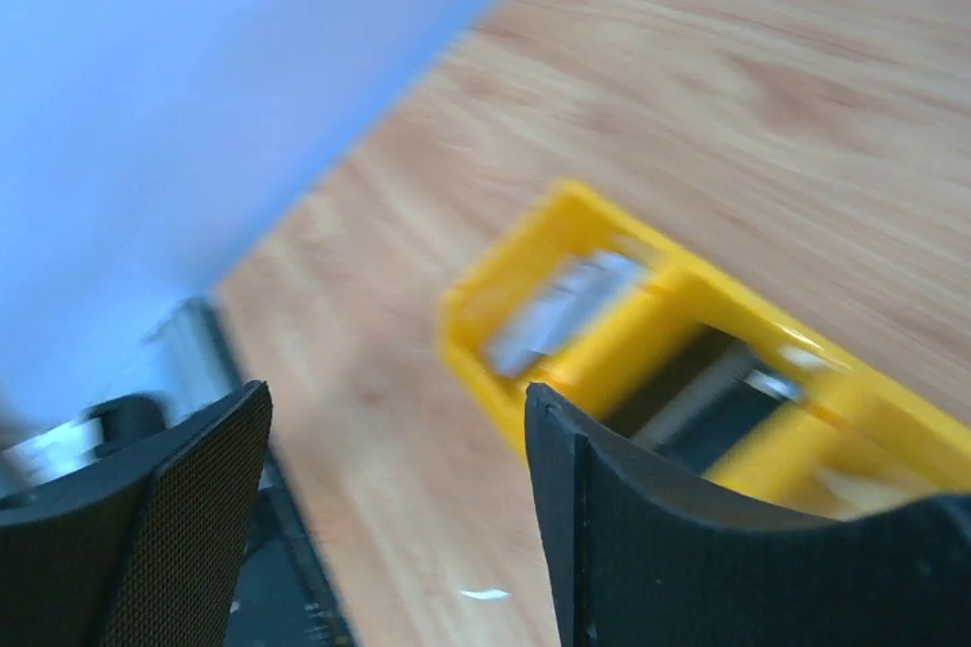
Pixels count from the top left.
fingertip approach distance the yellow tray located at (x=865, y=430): 0.068 m
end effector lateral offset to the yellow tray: 0.235 m right
